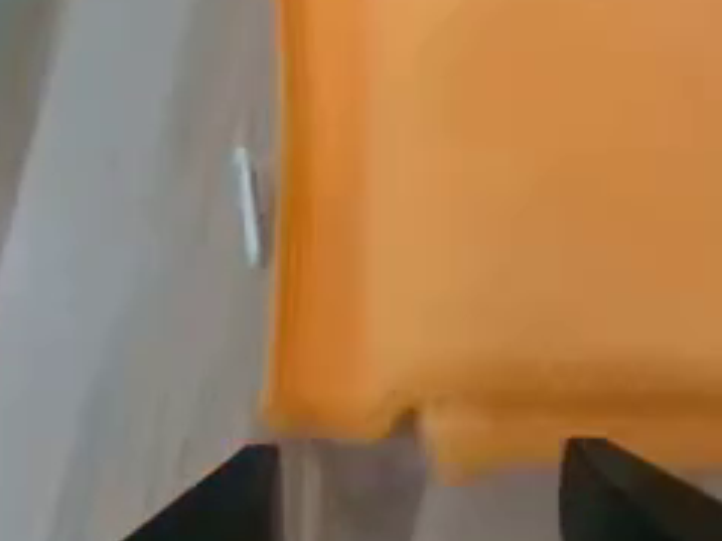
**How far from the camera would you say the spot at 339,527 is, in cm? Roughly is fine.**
17 cm

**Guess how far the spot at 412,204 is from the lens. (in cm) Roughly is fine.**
16 cm

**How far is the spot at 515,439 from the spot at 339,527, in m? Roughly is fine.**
0.04 m

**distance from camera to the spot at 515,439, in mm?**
142 mm

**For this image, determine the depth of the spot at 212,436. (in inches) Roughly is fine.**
7 in

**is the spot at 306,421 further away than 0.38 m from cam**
No

